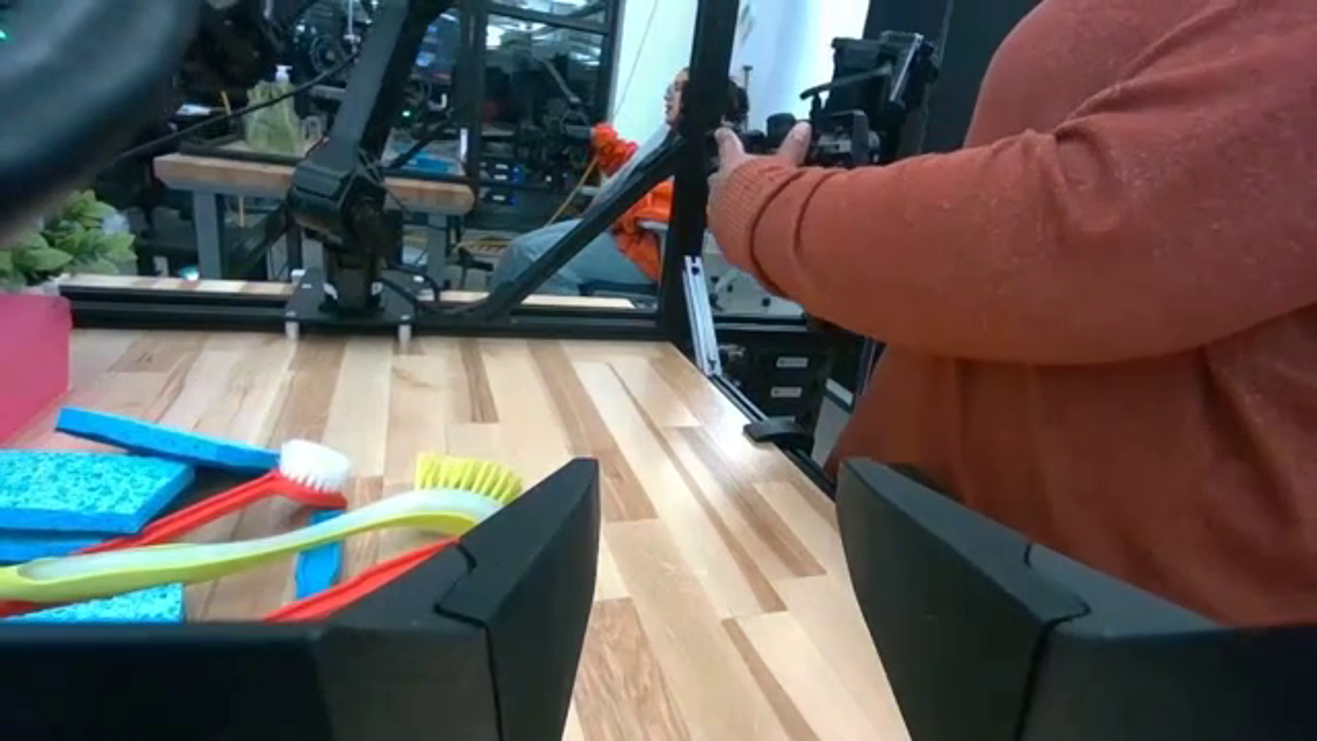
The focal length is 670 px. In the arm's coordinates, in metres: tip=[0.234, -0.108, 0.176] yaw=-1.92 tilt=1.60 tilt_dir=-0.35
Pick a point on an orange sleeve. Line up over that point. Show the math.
Orange sleeve: pixel (1091, 243)
Where the gripper would land: below the image
Offset right in the image ≈ 0.185 m
Offset up in the image ≈ 0.211 m
Image right, in the arm's axes = (cos(yaw), sin(yaw)) = (cos(-1.92), sin(-1.92)) = (-0.342, -0.940)
Image up, in the arm's axes = (-sin(yaw), cos(yaw)) = (0.940, -0.342)
Move = offset right · image right + offset up · image up = 0.185 · (-0.342, -0.940) + 0.211 · (0.940, -0.342) = (0.135, -0.246) m
New position = tip + move = (0.234, -0.108) + (0.135, -0.246) = (0.369, -0.354) m
Length of the move = √(0.135² + (-0.246)²) = 0.281 m
Lined up before the move (within 0.02 m)? 0.281 ≥ 0.02, so no
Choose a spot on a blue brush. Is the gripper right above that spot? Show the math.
Blue brush: pixel (145, 439)
Where the gripper would land: below the image
Offset right in the image ≈ -0.310 m
Offset up in the image ≈ 0.267 m
Image right, in the arm's axes = (cos(yaw), sin(yaw)) = (cos(-1.92), sin(-1.92)) = (-0.342, -0.940)
Image up, in the arm's axes = (-sin(yaw), cos(yaw)) = (0.940, -0.342)
Move = offset right · image right + offset up · image up = -0.310 · (-0.342, -0.940) + 0.267 · (0.940, -0.342) = (0.357, 0.200) m
New position = tip + move = (0.234, -0.108) + (0.357, 0.200) = (0.591, 0.092) m
Length of the move = √(0.357² + 0.200²) = 0.409 m
Lined up (within 0.02 m)? 0.409 ≥ 0.02, so no
